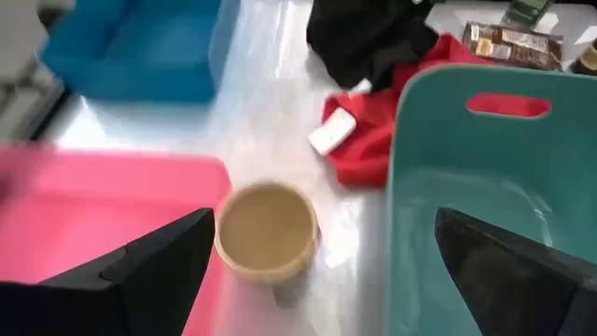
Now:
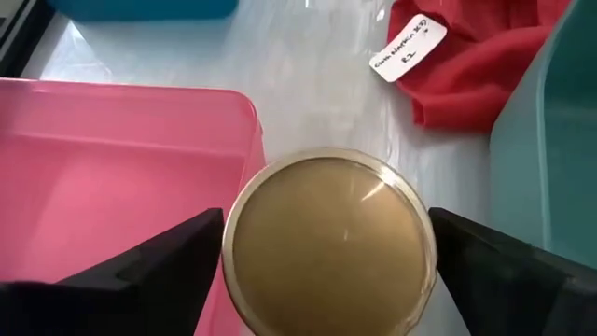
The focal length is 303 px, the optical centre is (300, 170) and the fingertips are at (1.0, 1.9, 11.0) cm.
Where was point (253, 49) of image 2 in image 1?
[226, 127]
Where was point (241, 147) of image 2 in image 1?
[215, 197]
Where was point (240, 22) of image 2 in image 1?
[217, 107]
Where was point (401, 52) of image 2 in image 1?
[328, 133]
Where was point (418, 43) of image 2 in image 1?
[338, 127]
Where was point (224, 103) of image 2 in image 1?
[207, 168]
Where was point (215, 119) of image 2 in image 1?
[199, 178]
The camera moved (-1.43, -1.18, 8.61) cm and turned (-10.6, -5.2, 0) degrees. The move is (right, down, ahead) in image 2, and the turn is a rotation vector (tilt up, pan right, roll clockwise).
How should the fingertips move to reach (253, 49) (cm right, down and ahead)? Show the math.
Match in image 1: (226, 127)
Lens distortion: small
Without the rotation = (226, 127) rotated by (10.6, 5.2, 0) degrees = (252, 69)
Disparity in y = 69 - 49 = 20 px
Pixels from centre = 69 - 170 = -101 px
Depth = (focal length · move down - pixels from centre · move ahead) / disparity = (303 · (-1.18) - (-101) · 8.61) / 20 = (-357.54 - (-869.61)) / 20 = 512.07 / 20 = 25.6 cm
Right of the camera = (x - centre x) · depth / focal length = (253 - 300) · 25.6 / 303 = -4.0 cm
Down from the camera = (y - centre y) · depth / focal length = (49 - 170) · 25.6 / 303 = -10.2 cm
Offset = (right, down, depth) - fingertips = (-4.0, -10.2, 25.6) - (1.0, 1.9, 11.0) = (-5.0, -12.1, 14.6) cm
Between the fingers? no
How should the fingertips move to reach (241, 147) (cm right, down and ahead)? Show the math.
Match in image 1: (215, 197)
Lens distortion: small
Without the rotation = (215, 197) rotated by (10.6, 5.2, 0) degrees = (244, 141)
Disparity in y = 141 - 147 = -6 px, too small to triangulate
Depth by eye ≈ 20.9 cm
Right of the camera = (x - centre x) · depth / focal length = (241 - 300) · 20.9 / 303 = -4.1 cm
Down from the camera = (y - centre y) · depth / focal length = (147 - 170) · 20.9 / 303 = -1.6 cm
Offset = (right, down, depth) - fingertips = (-4.1, -1.6, 20.9) - (1.0, 1.9, 11.0) = (-5.1, -3.5, 9.9) cm
Between the fingers? no
